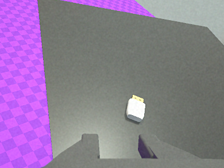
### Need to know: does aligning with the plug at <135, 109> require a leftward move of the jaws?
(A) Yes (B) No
B

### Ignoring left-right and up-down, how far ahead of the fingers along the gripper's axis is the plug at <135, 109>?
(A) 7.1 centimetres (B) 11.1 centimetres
B

